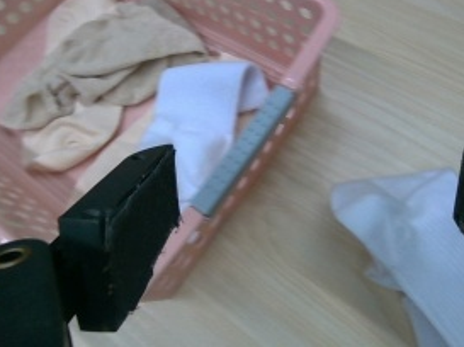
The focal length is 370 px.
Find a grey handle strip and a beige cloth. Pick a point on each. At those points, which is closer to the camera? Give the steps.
Grey handle strip: pixel (242, 164), depth ≈ 18.6 cm
Beige cloth: pixel (106, 58), depth ≈ 29.3 cm
Compare the depths: 18.6 < 29.3
Closer to the camera: grey handle strip
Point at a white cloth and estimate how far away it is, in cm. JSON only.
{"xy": [424, 249], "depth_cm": 20.9}
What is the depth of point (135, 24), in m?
0.304
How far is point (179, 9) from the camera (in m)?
0.330
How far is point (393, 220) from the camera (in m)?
0.211
